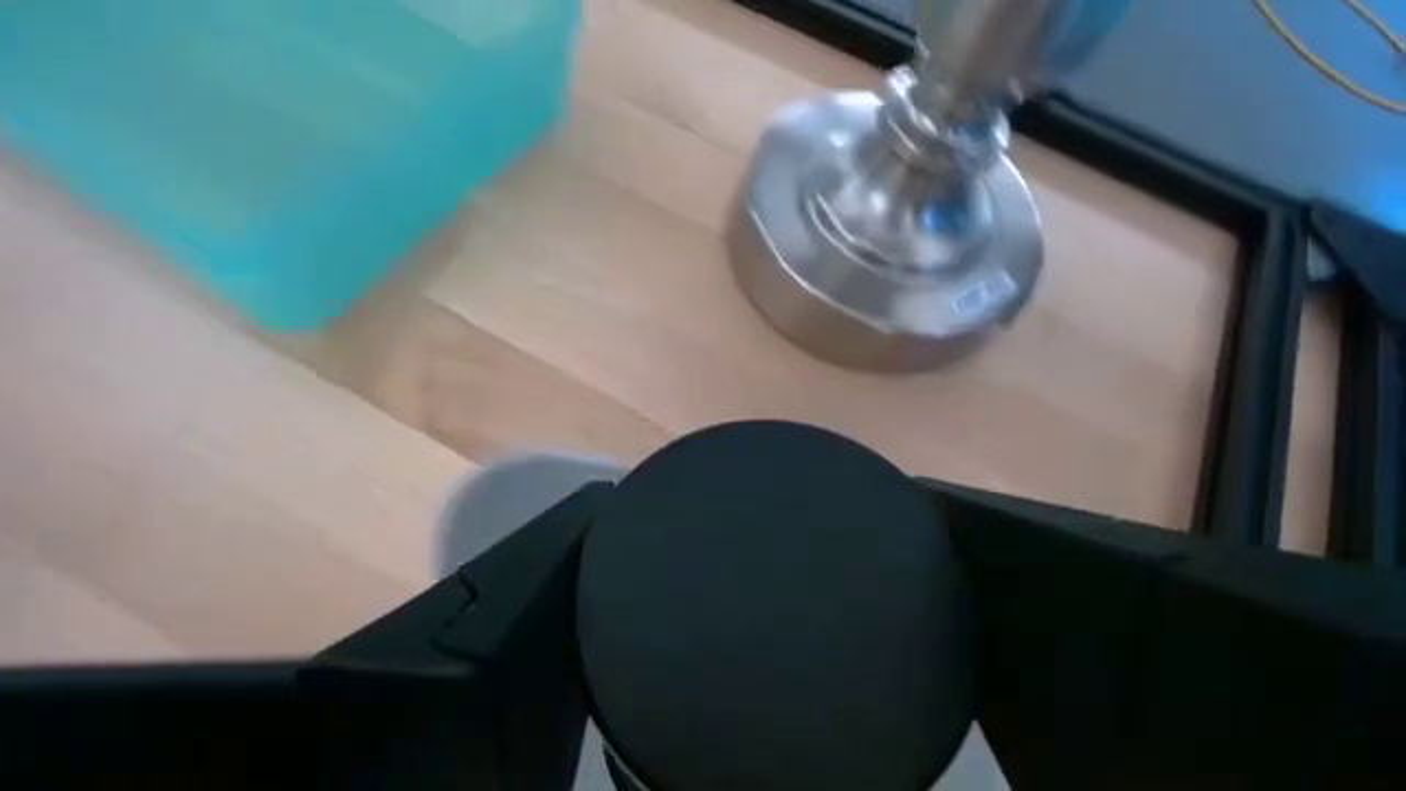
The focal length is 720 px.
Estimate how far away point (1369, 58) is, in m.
0.450
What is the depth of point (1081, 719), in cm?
6.5
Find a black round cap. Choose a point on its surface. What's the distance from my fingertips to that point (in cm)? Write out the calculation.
Where the fingertips would meet: at (771, 516), depth: about 10.9 cm
Black round cap: at (774, 607), depth: about 7.7 cm
Ahead = object depth - fingertip depth = 7.7 - 10.9 = -3.2 cm
Right of the fingertips: about -0.3 cm
Down from the fingertips: about 0.4 cm
Total distance = sqrt(ahead^2 + right^2 + down^2) = sqrt((-3.2)^2 + (-0.3)^2 + 0.4^2) = 3.2 cm
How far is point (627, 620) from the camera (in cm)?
7.5
